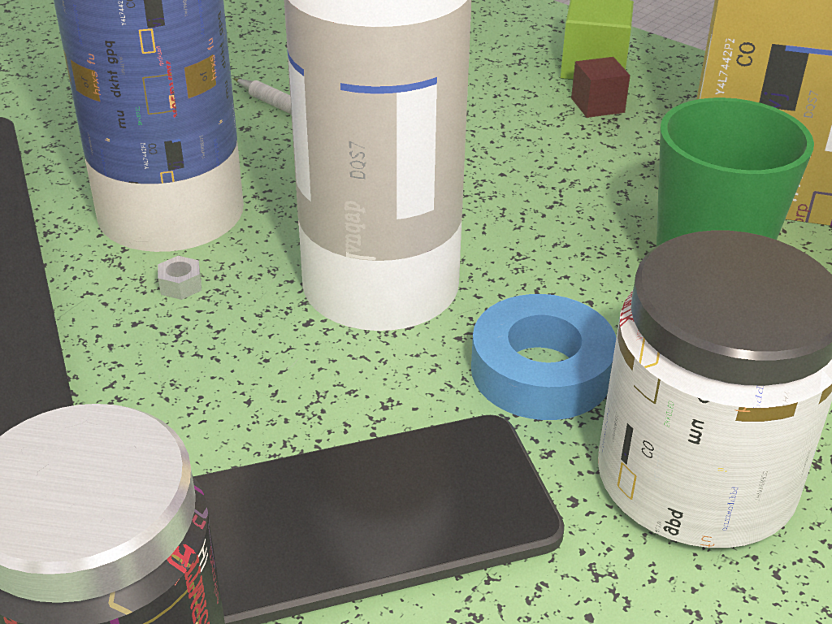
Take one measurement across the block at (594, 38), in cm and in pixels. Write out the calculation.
True size: about 3.9 cm
Edge pixels: (565, 36), (629, 42)
Size in pixels = sqrt((629 - 565)^2 + (42 - 36)^2) = 64 px
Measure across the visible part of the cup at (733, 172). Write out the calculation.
True size: about 6.0 cm
Edge pixels: (659, 170), (802, 175)
Size in pixels = sqrt((802 - 659)^2 + (175 - 170)^2) = 143 px
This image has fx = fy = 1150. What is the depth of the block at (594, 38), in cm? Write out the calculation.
Depth = focal length * true size / size in pixels = 1150 * 3.9 / 64 = 70.1 cm
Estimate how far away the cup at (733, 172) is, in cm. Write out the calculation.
Depth = focal length * true size / size in pixels = 1150 * 6.0 / 143 = 48.3 cm
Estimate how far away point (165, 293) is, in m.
0.55
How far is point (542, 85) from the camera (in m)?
0.72
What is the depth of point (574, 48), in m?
0.71
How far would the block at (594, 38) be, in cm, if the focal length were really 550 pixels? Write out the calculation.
Depth = focal length * true size / size in pixels = 550 * 3.9 / 64 = 33.5 cm
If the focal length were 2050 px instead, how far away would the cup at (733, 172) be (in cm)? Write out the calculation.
Depth = focal length * true size / size in pixels = 2050 * 6.0 / 143 = 86.0 cm
